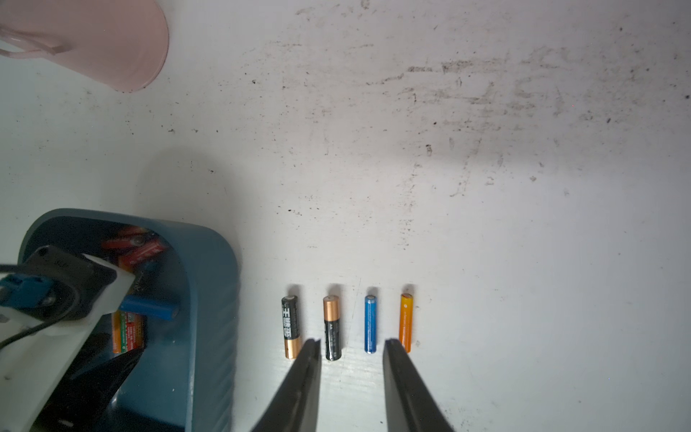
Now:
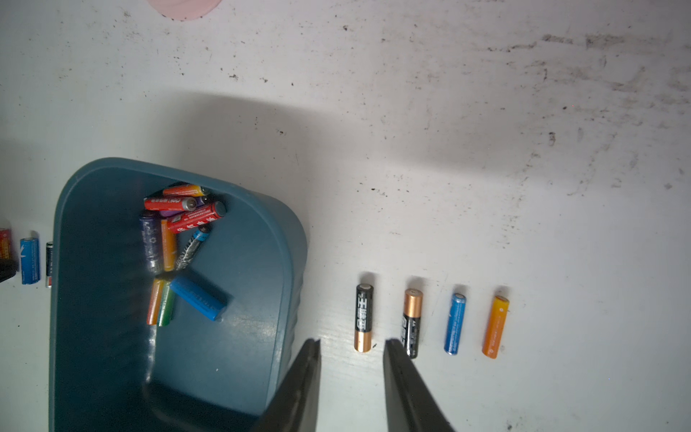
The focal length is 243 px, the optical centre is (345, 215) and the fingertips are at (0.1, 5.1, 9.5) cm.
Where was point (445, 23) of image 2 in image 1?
[330, 68]
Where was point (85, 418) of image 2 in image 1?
out of view
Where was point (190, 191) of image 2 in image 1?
[136, 229]
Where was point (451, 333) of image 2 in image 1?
[367, 333]
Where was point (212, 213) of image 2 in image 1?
[156, 245]
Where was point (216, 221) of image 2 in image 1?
[163, 252]
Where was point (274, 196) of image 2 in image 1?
[210, 225]
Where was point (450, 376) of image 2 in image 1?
[375, 375]
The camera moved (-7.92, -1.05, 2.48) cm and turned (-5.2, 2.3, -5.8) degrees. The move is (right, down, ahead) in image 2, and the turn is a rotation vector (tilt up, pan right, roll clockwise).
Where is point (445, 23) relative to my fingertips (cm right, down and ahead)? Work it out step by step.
Match in image 1: (330, 68)
Lens distortion: small
Corrected for the turn = (330, 68) rotated by (5.2, -2.3, 5.8) degrees = (336, 34)
Shift in x = 336 - 445 = -109 px
Pixels from centre = 336 - 345 = -9 px
Depth = (focal length * move right - pixels from centre * move ahead) / shift = (243 * (-7.92) - (-9) * 2.48) / (-109) = (-1924.56 - (-22.32)) / (-109) = -1902.24 / (-109) = 17.5 cm
Right of the camera ~ 7.2 cm
Down from the camera ~ -12.9 cm
Offset = (right, down, depth) - fingertips = (7.2, -12.9, 17.5) - (0.1, 5.1, 9.5) = (7.1, -18.0, 8.0) cm
Would the fingertips close on that exact spot? no
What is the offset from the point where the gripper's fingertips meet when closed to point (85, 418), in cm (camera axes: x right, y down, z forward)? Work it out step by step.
Match in image 1: out of view, so can't triangulate
Depth ~ 19.3 cm
Right of the camera ~ -20.8 cm
Down from the camera ~ 15.1 cm
Offset = (right, down, depth) - fingertips = (-20.8, 15.1, 19.3) - (0.1, 5.1, 9.5) = (-20.9, 10.0, 9.8) cm
Would the fingertips close on that exact spot? no
